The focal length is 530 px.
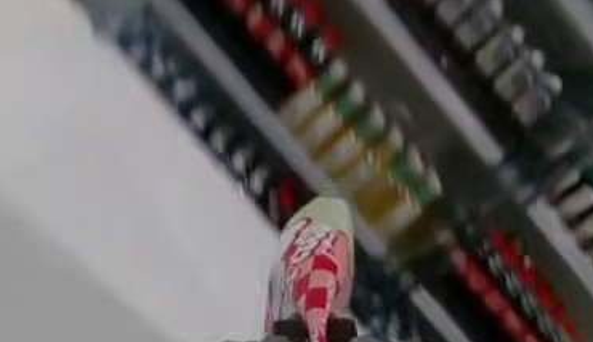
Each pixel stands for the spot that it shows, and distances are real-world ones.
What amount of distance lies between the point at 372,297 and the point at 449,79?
0.546 m

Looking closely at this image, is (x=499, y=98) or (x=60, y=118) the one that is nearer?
(x=60, y=118)

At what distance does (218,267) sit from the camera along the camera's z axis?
0.443m

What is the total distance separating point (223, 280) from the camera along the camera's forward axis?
0.435 metres

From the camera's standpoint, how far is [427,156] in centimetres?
157.3

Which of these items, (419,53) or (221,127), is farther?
(221,127)

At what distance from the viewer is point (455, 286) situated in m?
1.340

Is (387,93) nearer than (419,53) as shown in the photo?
No

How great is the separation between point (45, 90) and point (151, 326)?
20.6 cm

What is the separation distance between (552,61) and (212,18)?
89.1cm

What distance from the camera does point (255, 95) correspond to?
1233mm

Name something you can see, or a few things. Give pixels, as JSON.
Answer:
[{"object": "snack packet", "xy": [311, 273]}]

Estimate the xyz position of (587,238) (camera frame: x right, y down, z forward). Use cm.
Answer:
(72.2, 16.8, 131.2)

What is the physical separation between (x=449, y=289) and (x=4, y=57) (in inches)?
47.33

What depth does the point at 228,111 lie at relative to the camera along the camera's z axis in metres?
1.504

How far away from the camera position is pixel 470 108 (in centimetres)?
123.2

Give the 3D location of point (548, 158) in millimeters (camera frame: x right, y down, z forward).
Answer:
(537, -26, 1131)

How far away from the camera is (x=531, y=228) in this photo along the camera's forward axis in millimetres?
1549
